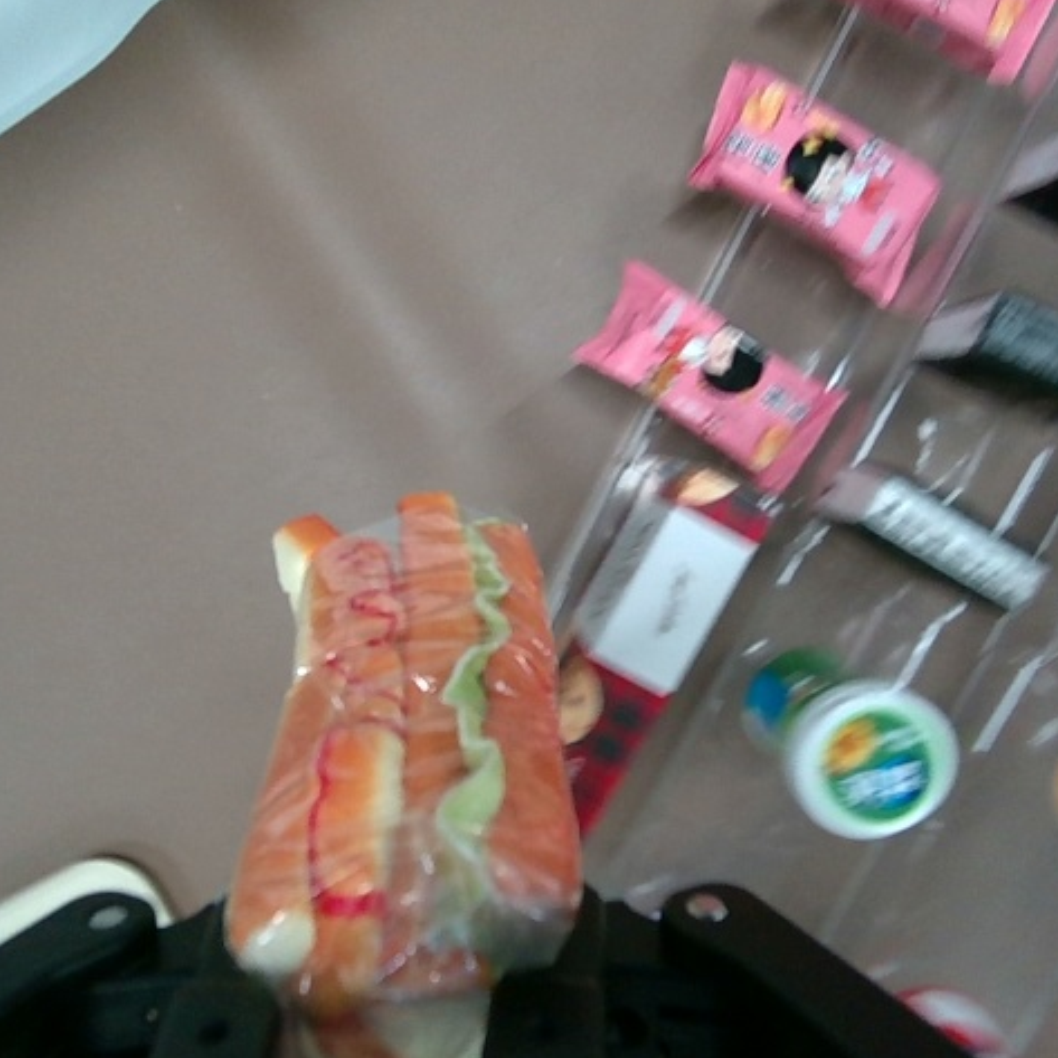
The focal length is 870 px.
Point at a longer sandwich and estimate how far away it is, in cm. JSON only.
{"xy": [408, 871], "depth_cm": 9.7}
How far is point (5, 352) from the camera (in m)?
0.487
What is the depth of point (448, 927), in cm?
9.3
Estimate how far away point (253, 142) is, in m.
0.472
